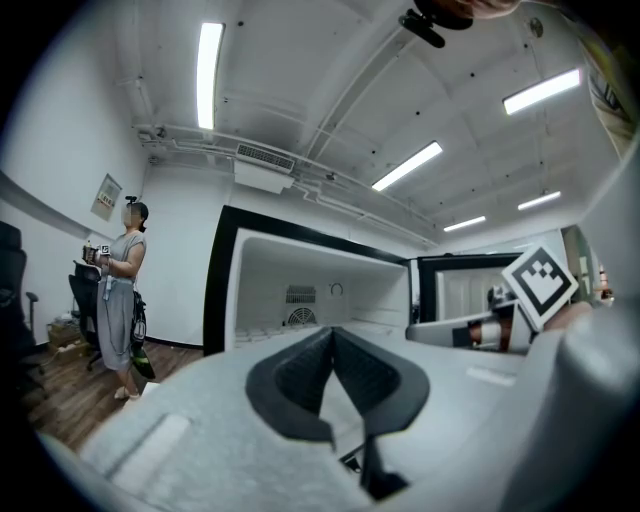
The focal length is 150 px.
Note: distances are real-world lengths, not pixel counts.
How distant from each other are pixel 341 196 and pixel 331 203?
40.0 cm

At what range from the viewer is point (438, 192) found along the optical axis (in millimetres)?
3055

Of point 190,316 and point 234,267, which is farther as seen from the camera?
point 190,316

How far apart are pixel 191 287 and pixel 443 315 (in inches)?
109.49

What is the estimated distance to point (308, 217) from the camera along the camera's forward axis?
2928 millimetres

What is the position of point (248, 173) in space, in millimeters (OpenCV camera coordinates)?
(-1157, -1269, 2029)

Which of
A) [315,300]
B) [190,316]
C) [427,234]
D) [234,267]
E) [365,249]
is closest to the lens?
[234,267]

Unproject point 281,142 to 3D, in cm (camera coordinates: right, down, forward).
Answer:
(-67.3, -182.0, 205.3)

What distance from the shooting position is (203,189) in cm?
206.6

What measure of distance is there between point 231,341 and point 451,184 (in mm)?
4359

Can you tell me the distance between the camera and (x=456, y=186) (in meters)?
2.705

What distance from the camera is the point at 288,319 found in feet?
1.189

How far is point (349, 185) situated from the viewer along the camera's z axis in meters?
2.974

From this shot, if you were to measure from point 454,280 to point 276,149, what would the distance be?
2.271 metres

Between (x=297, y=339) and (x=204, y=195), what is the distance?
9.866ft

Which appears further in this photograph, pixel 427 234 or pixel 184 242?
pixel 427 234

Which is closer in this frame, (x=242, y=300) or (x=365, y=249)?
(x=365, y=249)

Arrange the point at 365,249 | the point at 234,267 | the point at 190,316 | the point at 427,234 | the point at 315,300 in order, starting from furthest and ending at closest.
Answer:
the point at 427,234 → the point at 190,316 → the point at 315,300 → the point at 365,249 → the point at 234,267

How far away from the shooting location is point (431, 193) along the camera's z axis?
3.153 m

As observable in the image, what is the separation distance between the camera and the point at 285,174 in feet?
7.059

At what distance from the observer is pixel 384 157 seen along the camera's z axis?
2.404 meters

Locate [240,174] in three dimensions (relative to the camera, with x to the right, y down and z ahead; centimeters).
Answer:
(-130.0, -127.2, 203.2)

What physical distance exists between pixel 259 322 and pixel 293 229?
0.852 feet
